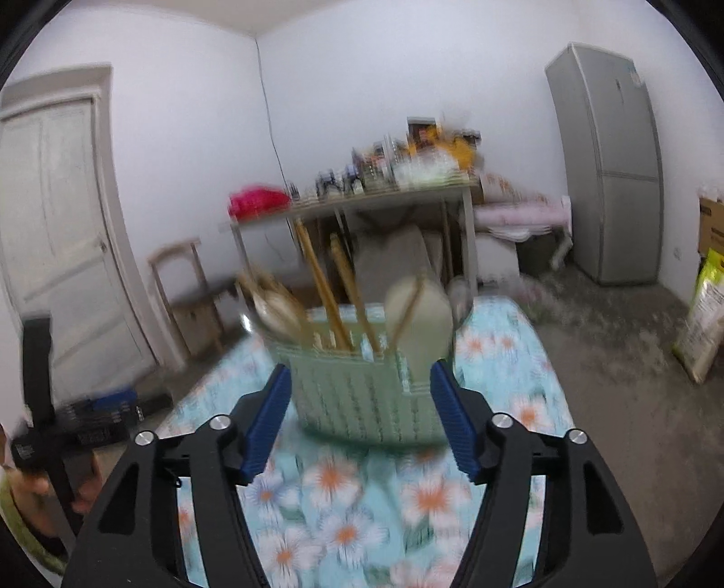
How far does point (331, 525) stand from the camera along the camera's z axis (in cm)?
19.4

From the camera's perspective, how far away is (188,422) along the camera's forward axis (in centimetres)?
33.8

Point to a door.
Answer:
(60,235)

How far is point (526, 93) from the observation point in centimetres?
142.4

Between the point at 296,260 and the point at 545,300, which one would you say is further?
the point at 296,260

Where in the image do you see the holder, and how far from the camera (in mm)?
(365, 397), 246 mm

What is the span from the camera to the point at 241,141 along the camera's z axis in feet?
6.413

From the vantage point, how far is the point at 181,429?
31.8 centimetres

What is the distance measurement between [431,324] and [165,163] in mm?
1921

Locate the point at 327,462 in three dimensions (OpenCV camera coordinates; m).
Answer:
(-0.034, 0.178, 0.265)

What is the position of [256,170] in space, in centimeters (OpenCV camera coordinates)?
(-89.5, -112.5, 214.3)

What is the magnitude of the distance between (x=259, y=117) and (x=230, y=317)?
1.880 metres

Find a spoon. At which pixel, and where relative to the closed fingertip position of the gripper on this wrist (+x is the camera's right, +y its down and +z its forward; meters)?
[423,312], offset (0.058, -0.024, 0.118)

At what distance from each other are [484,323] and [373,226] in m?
1.711

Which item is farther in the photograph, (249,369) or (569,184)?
(569,184)

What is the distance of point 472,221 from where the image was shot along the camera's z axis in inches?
36.01

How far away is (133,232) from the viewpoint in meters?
1.169

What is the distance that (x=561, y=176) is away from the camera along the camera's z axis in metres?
1.602

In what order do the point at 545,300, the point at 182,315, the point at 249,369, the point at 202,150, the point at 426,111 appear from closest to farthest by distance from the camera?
the point at 249,369 → the point at 545,300 → the point at 182,315 → the point at 202,150 → the point at 426,111

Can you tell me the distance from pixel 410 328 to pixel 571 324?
136.8 centimetres
